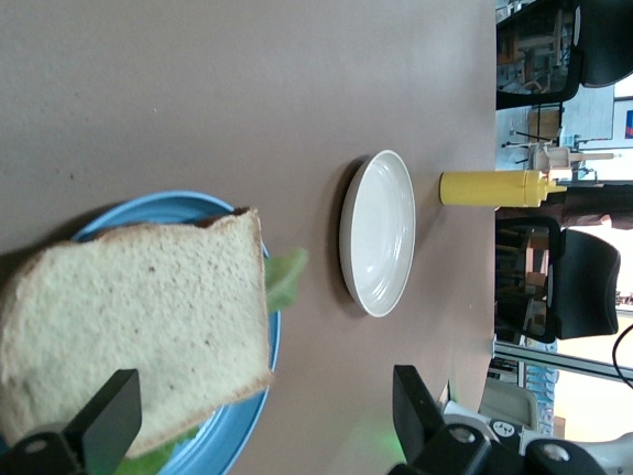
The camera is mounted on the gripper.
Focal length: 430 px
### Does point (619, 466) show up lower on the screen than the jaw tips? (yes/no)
yes

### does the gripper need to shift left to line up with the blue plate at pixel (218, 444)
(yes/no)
yes

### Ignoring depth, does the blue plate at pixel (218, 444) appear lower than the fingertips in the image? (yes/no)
yes

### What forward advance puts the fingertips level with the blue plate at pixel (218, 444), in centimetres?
about 12.3 cm

